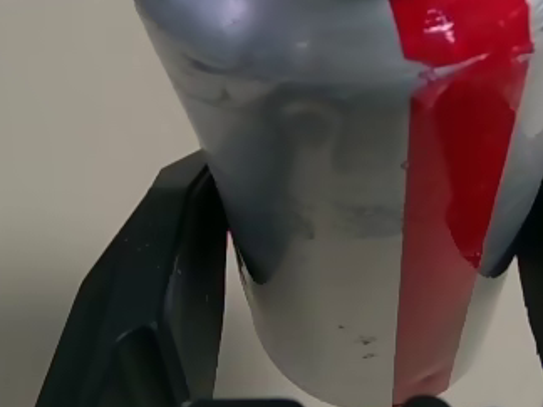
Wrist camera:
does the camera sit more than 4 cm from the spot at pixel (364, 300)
Yes.
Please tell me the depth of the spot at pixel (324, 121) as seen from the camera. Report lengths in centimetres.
Approx. 6.5 cm.
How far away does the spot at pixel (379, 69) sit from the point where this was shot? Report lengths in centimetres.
Approx. 5.9 cm.
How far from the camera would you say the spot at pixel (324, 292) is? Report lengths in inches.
Approx. 3.8 in.
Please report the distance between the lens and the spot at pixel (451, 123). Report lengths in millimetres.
Approx. 65 mm.
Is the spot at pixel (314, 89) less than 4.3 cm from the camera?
No.
